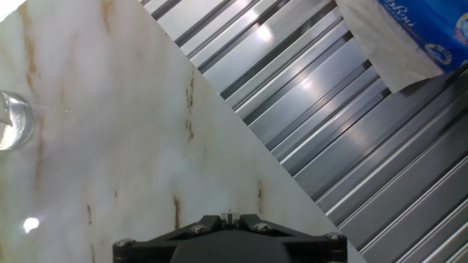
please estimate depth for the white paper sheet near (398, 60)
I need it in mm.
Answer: 376 mm
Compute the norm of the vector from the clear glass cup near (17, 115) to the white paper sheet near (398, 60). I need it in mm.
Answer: 426 mm
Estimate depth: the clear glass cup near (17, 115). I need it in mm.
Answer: 359 mm
